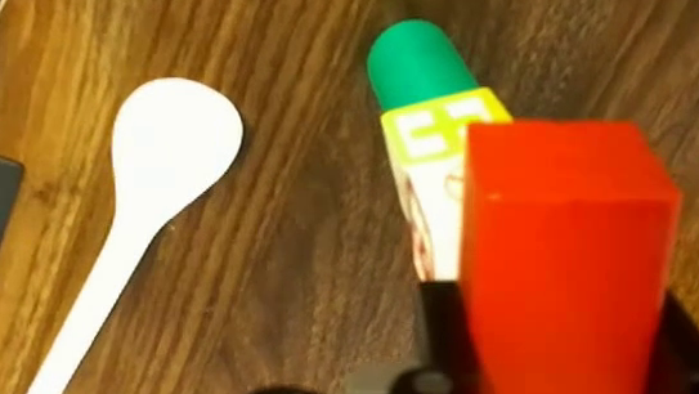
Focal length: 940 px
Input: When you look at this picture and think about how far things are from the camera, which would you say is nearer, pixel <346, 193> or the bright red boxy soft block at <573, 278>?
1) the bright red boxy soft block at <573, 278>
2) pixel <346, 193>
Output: 1
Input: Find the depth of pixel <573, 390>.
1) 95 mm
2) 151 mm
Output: 2
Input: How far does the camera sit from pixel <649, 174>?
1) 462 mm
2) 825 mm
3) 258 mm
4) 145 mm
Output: 4
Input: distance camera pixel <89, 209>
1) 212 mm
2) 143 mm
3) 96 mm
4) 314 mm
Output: 4
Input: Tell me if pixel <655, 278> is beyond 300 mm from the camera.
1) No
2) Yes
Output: 1
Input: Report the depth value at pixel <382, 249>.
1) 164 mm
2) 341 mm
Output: 2
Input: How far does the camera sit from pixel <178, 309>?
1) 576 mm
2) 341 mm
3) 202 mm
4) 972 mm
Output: 2
